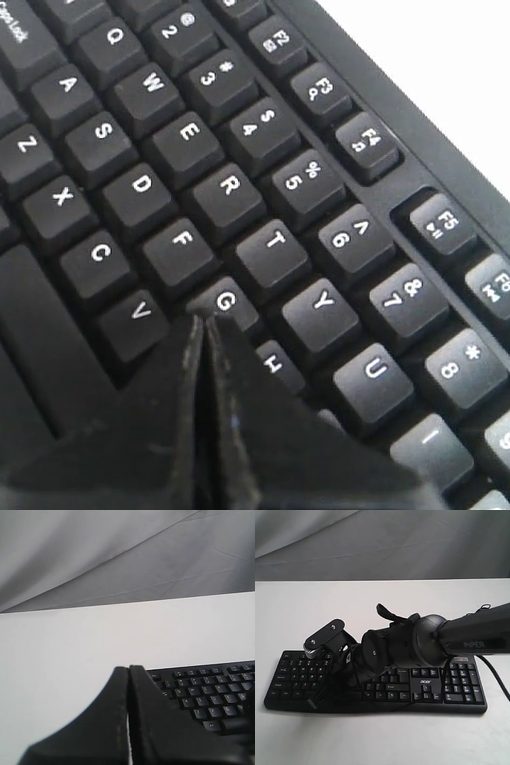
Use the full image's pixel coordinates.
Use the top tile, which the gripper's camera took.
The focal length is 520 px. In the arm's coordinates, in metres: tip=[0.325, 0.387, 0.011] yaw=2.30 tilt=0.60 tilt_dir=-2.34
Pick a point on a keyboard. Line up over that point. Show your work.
Keyboard: pixel (178, 149)
Going straight down, the gripper lands at: (204, 381)
Error right in the image ~ -0.007 m
Error up in the image ~ 0.060 m
Image right, in the arm's axes = (cos(yaw), sin(yaw)) = (cos(2.30), sin(2.30)) = (-0.666, 0.746)
Image up, in the arm's axes = (-sin(yaw), cos(yaw)) = (-0.746, -0.666)
Move = error right * image right + error up * image up = -0.007 * (-0.666, 0.746) + 0.060 * (-0.746, -0.666) = (-0.040, -0.045) m
Target = tip + move = (0.325, 0.387) + (-0.040, -0.045) = (0.285, 0.342) m
Distance to move = sqrt((-0.040)**2 + (-0.045)**2) = 0.060 m
Lined up to begin with (within 0.02 m)? 0.060 >= 0.02, so no
